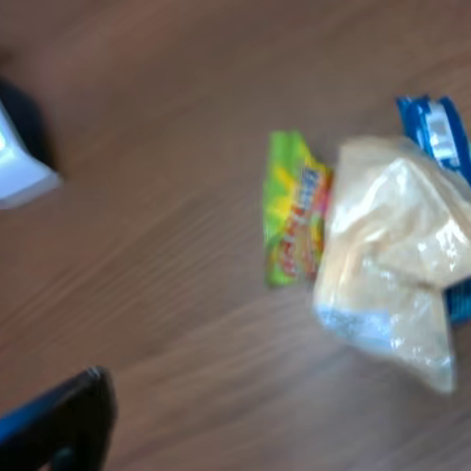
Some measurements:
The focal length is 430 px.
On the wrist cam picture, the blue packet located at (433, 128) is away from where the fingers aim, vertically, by 1 cm up.
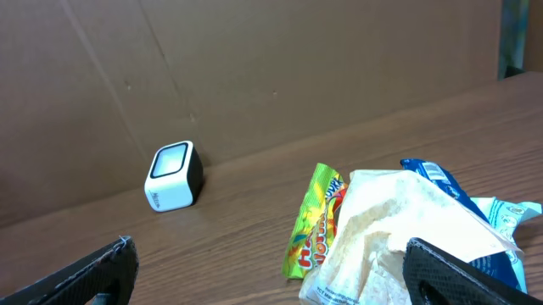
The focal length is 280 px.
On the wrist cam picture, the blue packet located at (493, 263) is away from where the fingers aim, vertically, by 8 cm down.
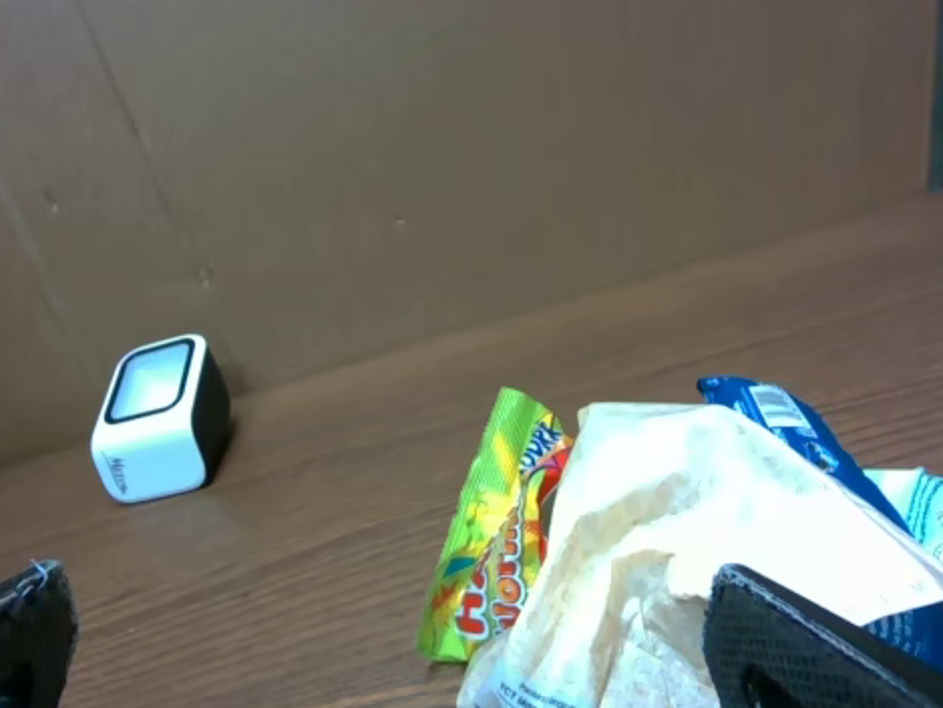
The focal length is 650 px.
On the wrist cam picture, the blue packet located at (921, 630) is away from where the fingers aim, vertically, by 8 cm down.
